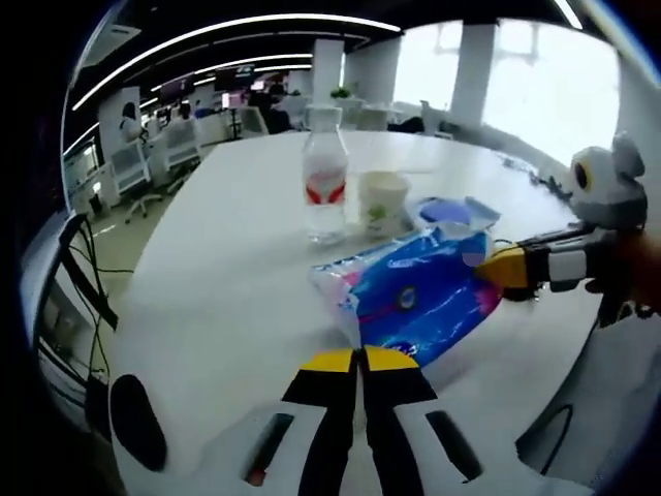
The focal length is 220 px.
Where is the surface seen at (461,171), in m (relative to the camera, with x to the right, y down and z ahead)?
(0.372, -0.287, 0.647)

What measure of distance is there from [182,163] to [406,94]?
379.9 centimetres

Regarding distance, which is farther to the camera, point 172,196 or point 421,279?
point 172,196

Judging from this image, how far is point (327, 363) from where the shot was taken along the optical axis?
90 millimetres

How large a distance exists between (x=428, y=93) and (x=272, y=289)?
392.0 centimetres

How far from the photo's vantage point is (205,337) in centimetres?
17.9

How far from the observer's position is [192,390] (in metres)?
0.134

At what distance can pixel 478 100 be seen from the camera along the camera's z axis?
77.06 inches

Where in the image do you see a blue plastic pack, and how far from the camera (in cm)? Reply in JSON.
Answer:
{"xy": [413, 289], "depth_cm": 14.5}

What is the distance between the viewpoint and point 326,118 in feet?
0.656

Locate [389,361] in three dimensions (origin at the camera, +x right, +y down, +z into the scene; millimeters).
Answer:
(17, 49, 92)

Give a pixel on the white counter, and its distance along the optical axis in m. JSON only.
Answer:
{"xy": [227, 269], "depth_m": 0.252}

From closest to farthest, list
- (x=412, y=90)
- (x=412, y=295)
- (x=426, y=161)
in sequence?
(x=412, y=295)
(x=426, y=161)
(x=412, y=90)

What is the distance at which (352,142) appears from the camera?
2.521 feet

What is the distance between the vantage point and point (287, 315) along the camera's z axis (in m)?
0.214

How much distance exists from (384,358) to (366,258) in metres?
0.082

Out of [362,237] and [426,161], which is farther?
[426,161]

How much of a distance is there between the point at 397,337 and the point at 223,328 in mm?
175

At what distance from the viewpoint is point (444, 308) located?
0.481 ft

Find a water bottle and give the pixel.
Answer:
(325,186)
